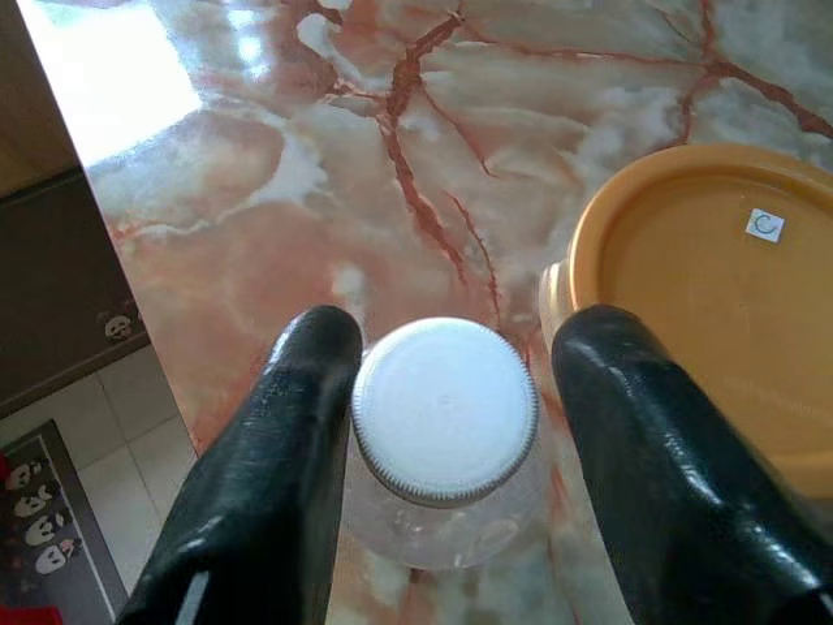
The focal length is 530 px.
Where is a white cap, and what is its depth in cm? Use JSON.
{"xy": [444, 391], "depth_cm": 9.4}
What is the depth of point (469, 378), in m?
0.095
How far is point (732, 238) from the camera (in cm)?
19.1
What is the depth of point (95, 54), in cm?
29.1
